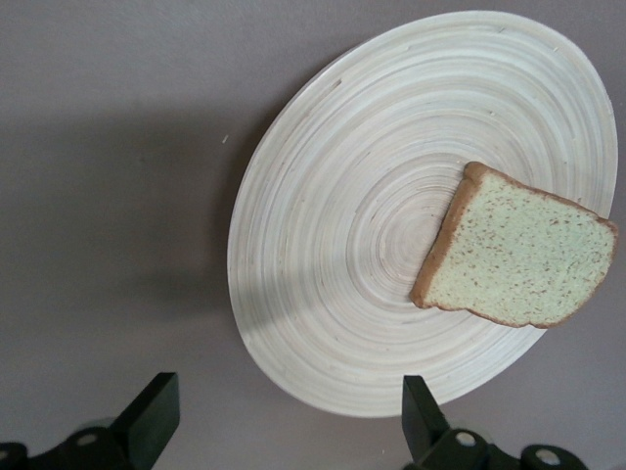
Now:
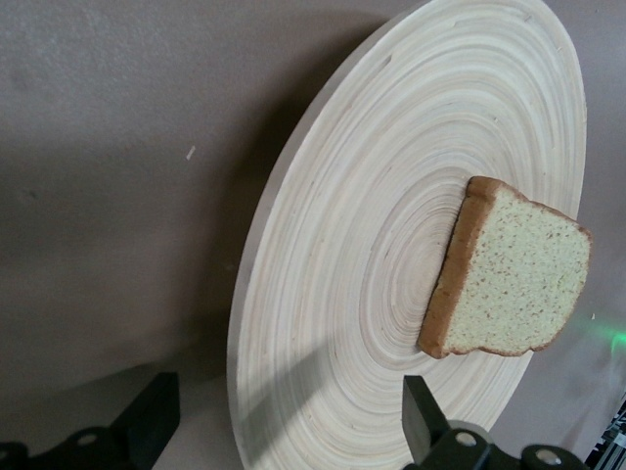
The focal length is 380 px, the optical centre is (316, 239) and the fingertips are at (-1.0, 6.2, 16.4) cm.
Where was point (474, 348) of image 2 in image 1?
[461, 308]
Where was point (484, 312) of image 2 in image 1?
[471, 280]
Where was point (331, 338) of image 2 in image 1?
[318, 271]
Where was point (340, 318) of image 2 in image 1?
[327, 258]
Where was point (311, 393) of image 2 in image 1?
[298, 304]
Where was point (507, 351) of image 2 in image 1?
[500, 319]
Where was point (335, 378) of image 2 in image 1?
[322, 300]
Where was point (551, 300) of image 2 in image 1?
[557, 283]
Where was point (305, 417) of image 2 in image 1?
[291, 318]
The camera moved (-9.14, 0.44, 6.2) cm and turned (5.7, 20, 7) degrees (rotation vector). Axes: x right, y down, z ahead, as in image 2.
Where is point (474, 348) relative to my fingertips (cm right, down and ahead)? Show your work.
Match in image 1: (461, 308)
Lens distortion: small
Without the rotation = (461, 308) rotated by (-5.7, -20, -7) degrees = (333, 332)
Disparity in x = 333 - 474 = -141 px
Pixels from centre = 333 - 316 = 17 px
Depth = (focal length × move right - pixels from centre × move ahead) / disparity = (380 × (-9.14) - 17 × 6.2) / (-141) = (-3473.2 - 105.4) / (-141) = -3578.6 / (-141) = 25.4 cm
Right of the camera = (x - centre x) × depth / focal length = (474 - 316) × 25.4 / 380 = 10.6 cm
Down from the camera = (y - centre y) × depth / focal length = (348 - 239) × 25.4 / 380 = 7.3 cm
From the fingertips = (right, down, depth) - fingertips = (10.6, 7.3, 25.4) - (-1.0, 6.2, 16.4) = (11.6, 1.1, 9.0) cm
Between the fingers? no
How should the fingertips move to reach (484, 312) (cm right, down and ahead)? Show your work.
Match in image 1: (471, 280)
Lens distortion: small
Without the rotation = (471, 280) rotated by (-5.7, -20, -7) degrees = (338, 304)
Disparity in x = 338 - 484 = -146 px
Pixels from centre = 338 - 316 = 22 px
Depth = (focal length × move right - pixels from centre × move ahead) / disparity = (380 × (-9.14) - 22 × 6.2) / (-146) = (-3473.2 - 136.4) / (-146) = -3609.6 / (-146) = 24.7 cm
Right of the camera = (x - centre x) × depth / focal length = (484 - 316) × 24.7 / 380 = 10.9 cm
Down from the camera = (y - centre y) × depth / focal length = (312 - 239) × 24.7 / 380 = 4.7 cm
From the fingertips = (right, down, depth) - fingertips = (10.9, 4.7, 24.7) - (-1.0, 6.2, 16.4) = (11.9, -1.5, 8.3) cm
Between the fingers? no
